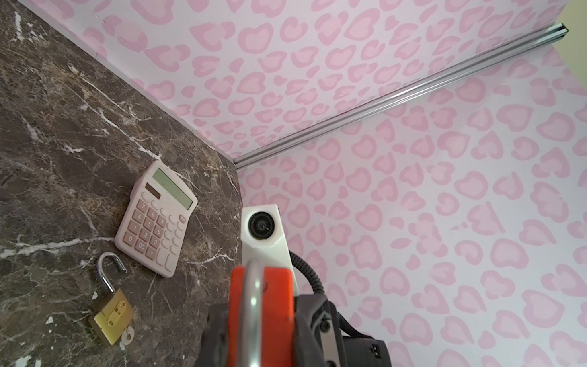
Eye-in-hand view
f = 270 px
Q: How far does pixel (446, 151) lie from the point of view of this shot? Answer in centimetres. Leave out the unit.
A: 80.7
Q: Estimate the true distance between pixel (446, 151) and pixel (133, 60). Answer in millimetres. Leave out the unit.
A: 805
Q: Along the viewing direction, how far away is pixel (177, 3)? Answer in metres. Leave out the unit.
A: 0.412
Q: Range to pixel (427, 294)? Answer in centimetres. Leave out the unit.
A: 74.5
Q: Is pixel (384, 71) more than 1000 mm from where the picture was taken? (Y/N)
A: N
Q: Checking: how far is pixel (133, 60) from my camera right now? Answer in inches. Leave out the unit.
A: 18.5
